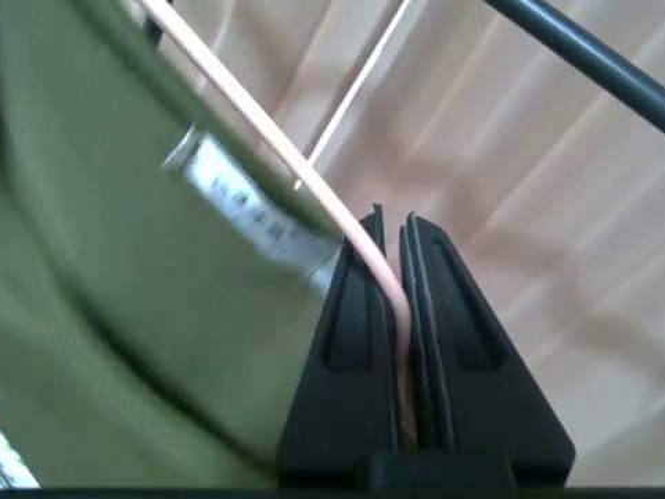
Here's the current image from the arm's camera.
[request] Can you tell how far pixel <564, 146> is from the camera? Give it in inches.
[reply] 21.7 in
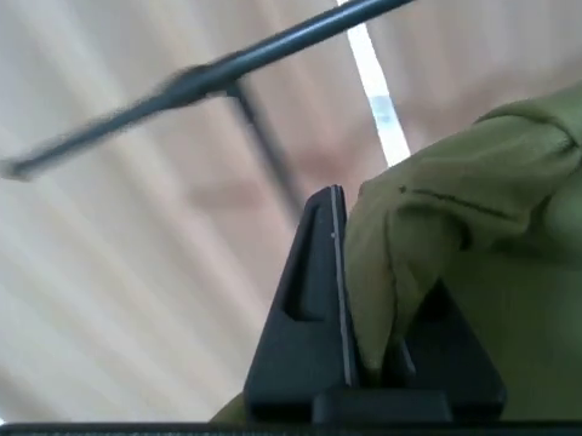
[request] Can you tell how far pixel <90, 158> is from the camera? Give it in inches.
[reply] 30.3 in
